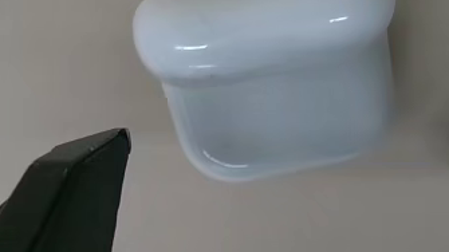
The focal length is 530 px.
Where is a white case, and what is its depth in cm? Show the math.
Position in the image: (274, 73)
Opposite edges: (165, 95), (387, 43)
Apparent size = sqrt((387 - 165)**2 + (95 - 43)**2) = 228 px
True size ~ 4.4 cm
Distance from the camera = focal length * true size / apparent size = 530 * 4.4 / 228 = 10.2 cm
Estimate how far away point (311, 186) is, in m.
0.121
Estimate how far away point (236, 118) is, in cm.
10.6
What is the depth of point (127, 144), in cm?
10.5
